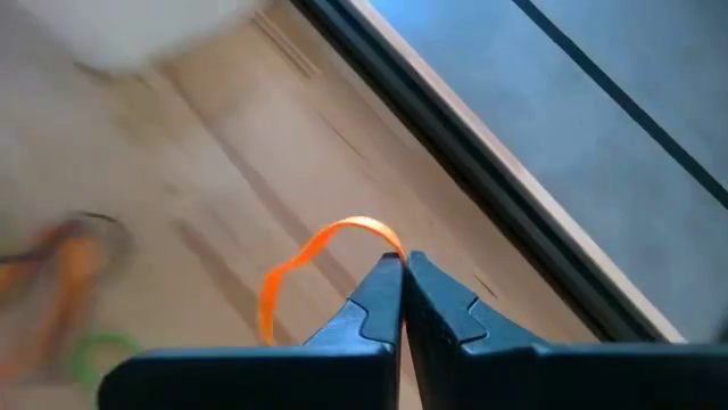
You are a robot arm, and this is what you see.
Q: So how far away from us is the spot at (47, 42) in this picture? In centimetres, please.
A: Roughly 20.6 cm
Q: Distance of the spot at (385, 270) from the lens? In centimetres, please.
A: Roughly 9.0 cm
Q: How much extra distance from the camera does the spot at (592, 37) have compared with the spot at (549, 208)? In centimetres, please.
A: Roughly 130.2 cm
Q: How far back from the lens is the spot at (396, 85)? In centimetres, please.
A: Roughly 21.6 cm
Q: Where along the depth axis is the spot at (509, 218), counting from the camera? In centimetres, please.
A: Roughly 21.0 cm
